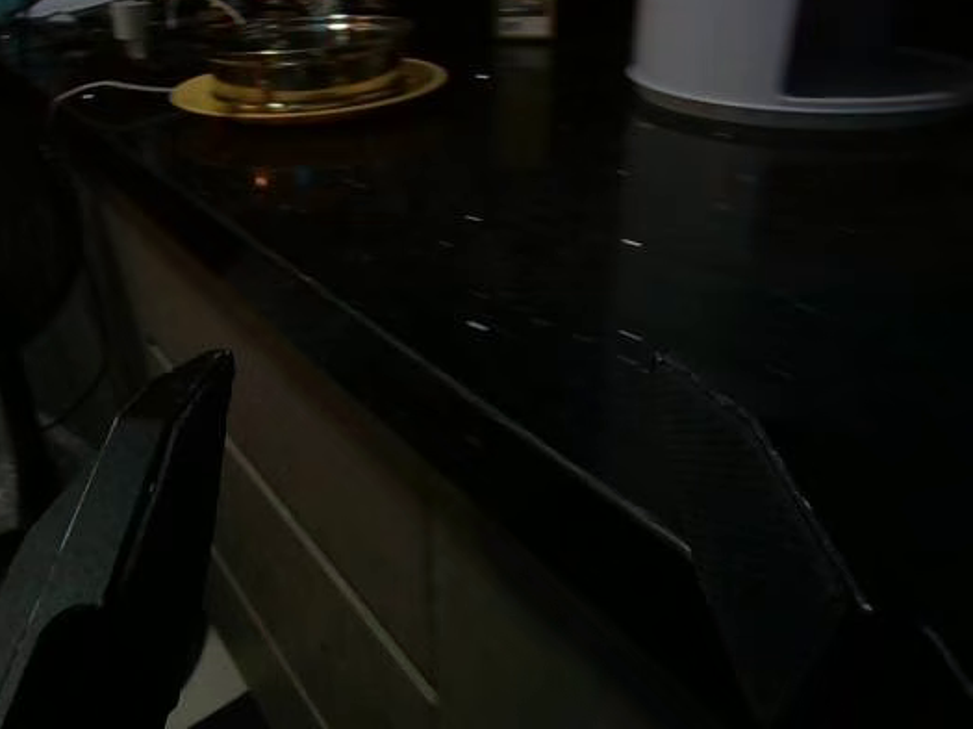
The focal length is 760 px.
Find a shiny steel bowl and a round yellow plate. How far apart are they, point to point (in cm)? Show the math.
Shiny steel bowl: at (336, 60), depth ≈ 50.3 cm
Round yellow plate: at (191, 97), depth ≈ 55.3 cm
Offset across the image ≈ 10.9 cm
Depth offset = 55.3 − 50.3 = 5.0 cm
Distance = √(offset across the image² + depth offset²) = √(10.9² + 5.0²) = 12.0 cm
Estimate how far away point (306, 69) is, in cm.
49.9
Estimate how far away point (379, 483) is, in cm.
32.8
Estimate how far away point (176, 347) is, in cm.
61.4
